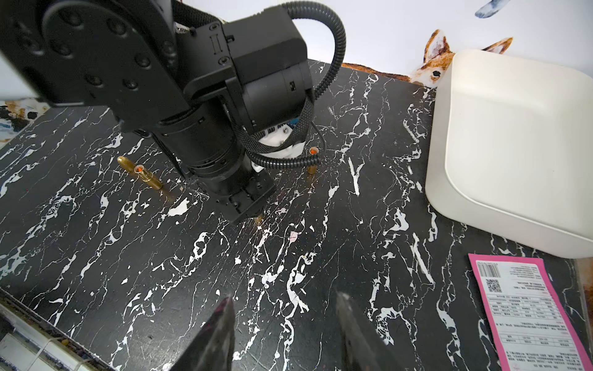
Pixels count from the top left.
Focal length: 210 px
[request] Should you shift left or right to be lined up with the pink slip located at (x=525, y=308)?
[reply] right
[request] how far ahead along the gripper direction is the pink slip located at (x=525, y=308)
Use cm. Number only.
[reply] 13.6
